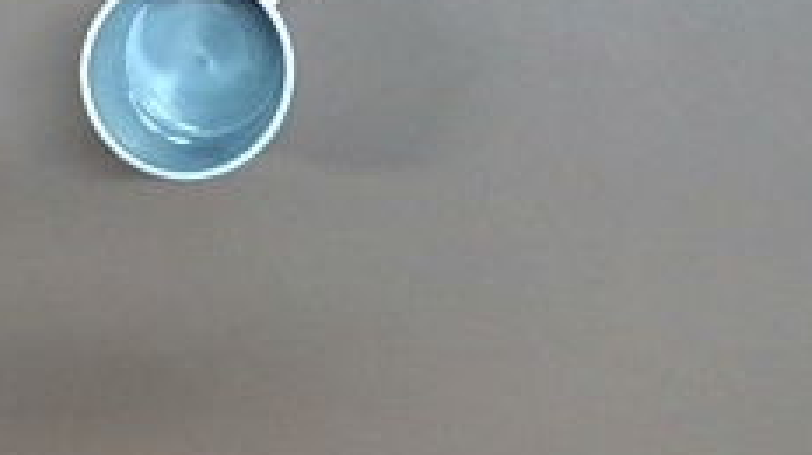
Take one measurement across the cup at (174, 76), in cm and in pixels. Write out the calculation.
Actual span ~ 9.3 cm
Edge pixels: (85, 106), (288, 39)
Apparent span = sqrt((288 - 85)**2 + (106 - 39)**2) = 214 px
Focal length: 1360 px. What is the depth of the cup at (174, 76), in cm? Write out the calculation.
Distance = focal length * actual span / apparent span = 1360 * 9.3 / 214 = 59.1 cm
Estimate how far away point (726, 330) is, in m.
0.632
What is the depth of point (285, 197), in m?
0.627
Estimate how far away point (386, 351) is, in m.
0.638
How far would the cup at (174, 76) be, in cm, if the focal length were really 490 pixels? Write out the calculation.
Distance = focal length * actual span / apparent span = 490 * 9.3 / 214 = 21.3 cm
